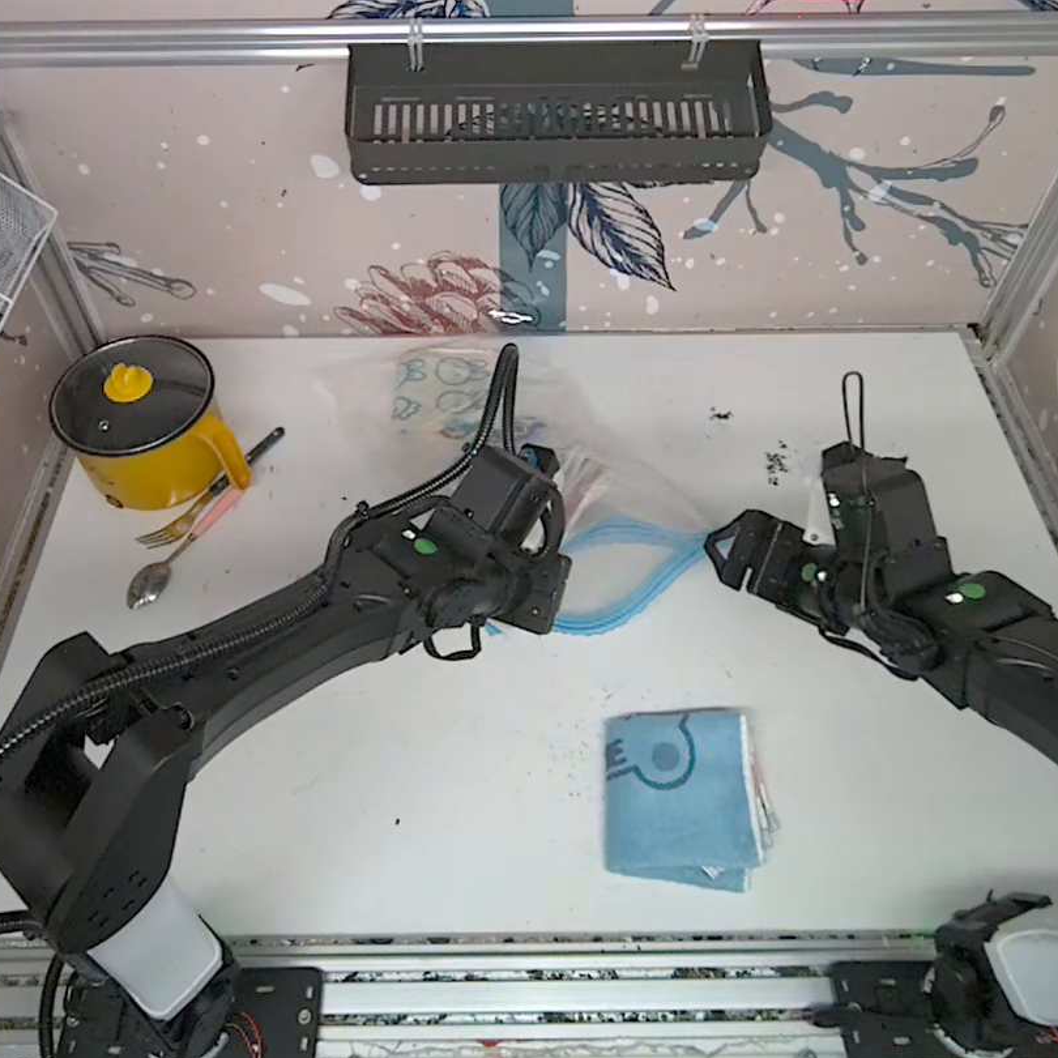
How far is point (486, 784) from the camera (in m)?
0.868
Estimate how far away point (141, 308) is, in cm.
124.1
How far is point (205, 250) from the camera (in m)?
1.173
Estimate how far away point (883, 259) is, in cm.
120.0
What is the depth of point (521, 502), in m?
0.681
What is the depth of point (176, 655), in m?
0.491
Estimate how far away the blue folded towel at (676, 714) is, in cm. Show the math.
Endpoints: (605, 716), (746, 713)
Actual size ≈ 12.9 cm
Apparent size = √((746 − 605)² + (716 − 713)²) = 141 px
Focal length ≈ 950 px
Distance from the camera = focal length × actual size ÷ apparent size = 950 × 12.9 ÷ 141 = 86.9 cm
